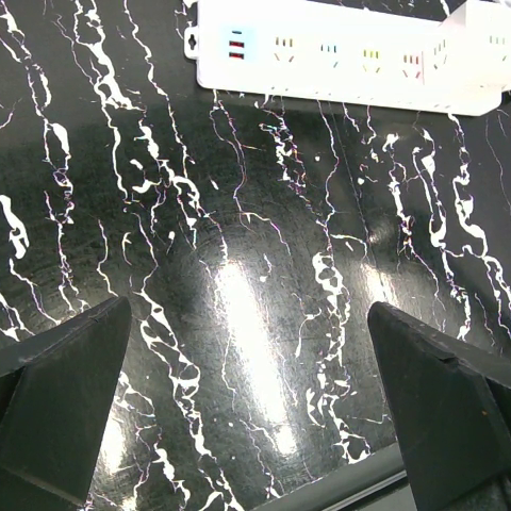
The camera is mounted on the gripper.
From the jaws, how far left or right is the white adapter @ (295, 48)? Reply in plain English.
Something like 3.5 cm to the right.
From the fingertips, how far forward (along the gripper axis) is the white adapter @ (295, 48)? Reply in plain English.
Close to 29.4 cm.
